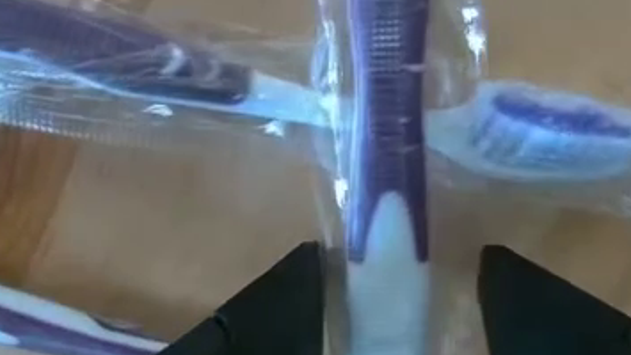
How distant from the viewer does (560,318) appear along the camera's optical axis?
71mm

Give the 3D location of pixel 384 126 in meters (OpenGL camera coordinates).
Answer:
(0.011, 0.008, -0.092)

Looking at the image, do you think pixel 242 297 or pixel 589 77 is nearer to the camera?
pixel 242 297

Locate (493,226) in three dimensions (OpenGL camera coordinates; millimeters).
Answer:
(34, -9, -107)

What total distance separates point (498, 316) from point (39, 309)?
78 mm

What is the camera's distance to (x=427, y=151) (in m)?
0.10

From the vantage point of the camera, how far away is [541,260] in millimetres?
110

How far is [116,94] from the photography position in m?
0.10

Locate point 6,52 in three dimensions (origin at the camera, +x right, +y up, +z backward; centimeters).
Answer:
(-4.7, 1.9, -9.1)

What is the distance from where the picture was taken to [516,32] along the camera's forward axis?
0.10m

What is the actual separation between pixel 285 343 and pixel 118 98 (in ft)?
0.16

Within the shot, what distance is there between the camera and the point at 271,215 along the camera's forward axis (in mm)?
104

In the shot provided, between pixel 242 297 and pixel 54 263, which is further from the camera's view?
pixel 54 263

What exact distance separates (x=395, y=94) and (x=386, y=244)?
2.5cm

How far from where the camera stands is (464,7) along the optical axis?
0.10 metres

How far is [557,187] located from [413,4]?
0.143 ft

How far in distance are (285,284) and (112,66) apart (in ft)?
0.14

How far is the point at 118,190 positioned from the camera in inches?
3.97

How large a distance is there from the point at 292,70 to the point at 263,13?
0.01 m

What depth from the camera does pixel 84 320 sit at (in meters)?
0.10

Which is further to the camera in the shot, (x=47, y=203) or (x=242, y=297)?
(x=47, y=203)
